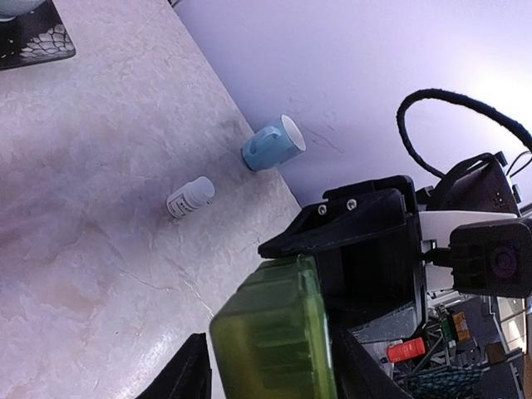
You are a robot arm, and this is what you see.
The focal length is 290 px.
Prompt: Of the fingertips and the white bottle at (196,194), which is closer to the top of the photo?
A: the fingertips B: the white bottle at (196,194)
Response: B: the white bottle at (196,194)

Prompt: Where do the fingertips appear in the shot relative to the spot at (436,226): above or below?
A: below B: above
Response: A: below

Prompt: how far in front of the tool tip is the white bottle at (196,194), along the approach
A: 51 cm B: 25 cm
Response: B: 25 cm

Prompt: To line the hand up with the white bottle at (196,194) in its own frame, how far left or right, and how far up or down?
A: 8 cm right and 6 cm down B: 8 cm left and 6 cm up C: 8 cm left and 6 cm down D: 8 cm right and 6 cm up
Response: C: 8 cm left and 6 cm down

